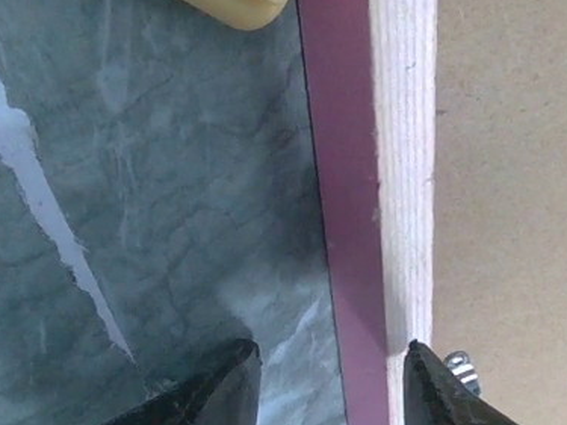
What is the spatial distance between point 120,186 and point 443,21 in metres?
0.069

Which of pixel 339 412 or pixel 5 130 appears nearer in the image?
pixel 5 130

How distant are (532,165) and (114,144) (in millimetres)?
98

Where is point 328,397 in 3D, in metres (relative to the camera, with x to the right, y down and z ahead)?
(0.013, 0.052, 0.179)

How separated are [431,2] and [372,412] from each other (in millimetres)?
108

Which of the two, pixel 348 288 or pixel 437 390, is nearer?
pixel 437 390

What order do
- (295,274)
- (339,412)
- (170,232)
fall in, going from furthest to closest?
(339,412)
(295,274)
(170,232)

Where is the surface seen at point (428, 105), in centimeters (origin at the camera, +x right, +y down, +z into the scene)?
(2.7, -2.0, 12.2)

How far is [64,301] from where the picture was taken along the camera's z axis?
119 millimetres

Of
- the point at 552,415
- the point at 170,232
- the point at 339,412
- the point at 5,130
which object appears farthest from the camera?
the point at 552,415

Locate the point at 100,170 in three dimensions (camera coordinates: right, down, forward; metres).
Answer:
(-0.030, -0.007, 0.112)

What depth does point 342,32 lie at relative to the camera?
0.115 metres

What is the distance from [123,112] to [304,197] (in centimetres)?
4.5

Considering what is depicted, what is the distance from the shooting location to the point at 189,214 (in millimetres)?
126

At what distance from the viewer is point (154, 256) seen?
0.413 feet

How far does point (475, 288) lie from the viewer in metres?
0.169

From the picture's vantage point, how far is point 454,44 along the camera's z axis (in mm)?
133

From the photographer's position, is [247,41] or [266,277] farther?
[266,277]

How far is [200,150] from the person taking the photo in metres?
0.122

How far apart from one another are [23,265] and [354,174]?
2.44 inches

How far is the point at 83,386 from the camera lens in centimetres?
12.9

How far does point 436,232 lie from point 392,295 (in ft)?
0.075

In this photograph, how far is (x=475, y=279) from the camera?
168 millimetres
